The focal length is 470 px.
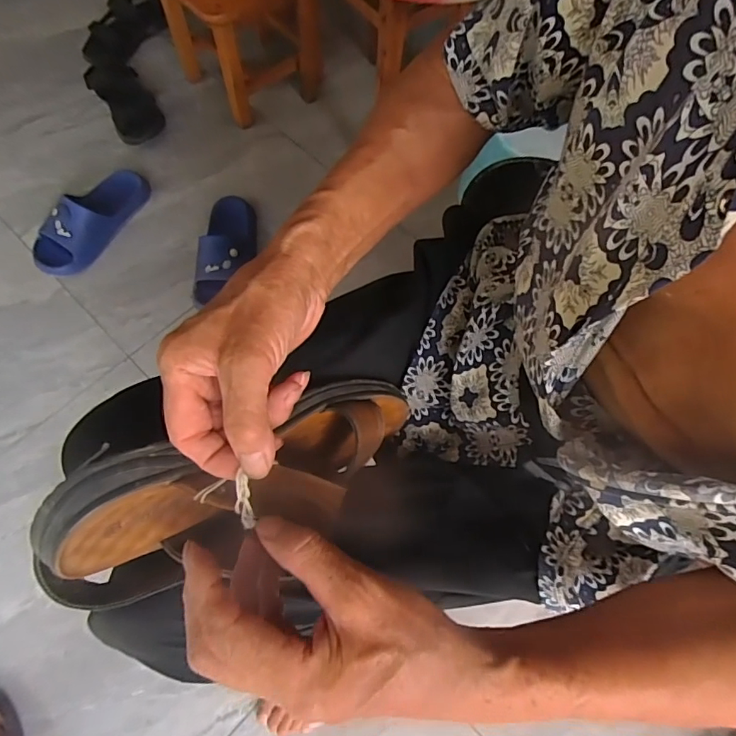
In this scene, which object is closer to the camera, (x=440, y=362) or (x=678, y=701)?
(x=678, y=701)

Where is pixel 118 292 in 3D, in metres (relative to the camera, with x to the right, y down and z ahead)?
(-0.505, -0.153, 0.957)

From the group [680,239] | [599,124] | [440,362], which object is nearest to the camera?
[680,239]

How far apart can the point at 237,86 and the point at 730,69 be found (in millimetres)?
1101

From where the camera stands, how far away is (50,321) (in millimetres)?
950

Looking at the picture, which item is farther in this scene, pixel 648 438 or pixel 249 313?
pixel 648 438

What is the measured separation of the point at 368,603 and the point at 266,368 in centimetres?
13.4

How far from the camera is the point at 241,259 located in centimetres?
95.2

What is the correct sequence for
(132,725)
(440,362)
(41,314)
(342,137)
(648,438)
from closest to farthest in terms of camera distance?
(648,438), (440,362), (132,725), (41,314), (342,137)

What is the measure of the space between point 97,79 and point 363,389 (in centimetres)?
121.8

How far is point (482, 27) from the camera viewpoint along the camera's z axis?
0.309 metres

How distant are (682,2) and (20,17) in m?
1.677

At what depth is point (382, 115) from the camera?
33.2cm

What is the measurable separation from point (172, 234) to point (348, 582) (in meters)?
0.985

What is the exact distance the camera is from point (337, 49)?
1.204m

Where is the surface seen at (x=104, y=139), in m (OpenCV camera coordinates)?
(-0.630, -0.547, 1.134)

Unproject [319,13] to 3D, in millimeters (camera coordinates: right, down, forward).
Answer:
(-112, -826, 1106)

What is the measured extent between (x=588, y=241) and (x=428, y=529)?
23.3 cm

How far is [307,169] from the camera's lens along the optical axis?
1131 mm

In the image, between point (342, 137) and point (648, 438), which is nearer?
point (648, 438)

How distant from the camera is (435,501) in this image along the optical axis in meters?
0.374

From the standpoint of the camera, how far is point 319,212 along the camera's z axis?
0.983 ft

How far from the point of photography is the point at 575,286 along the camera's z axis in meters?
0.267
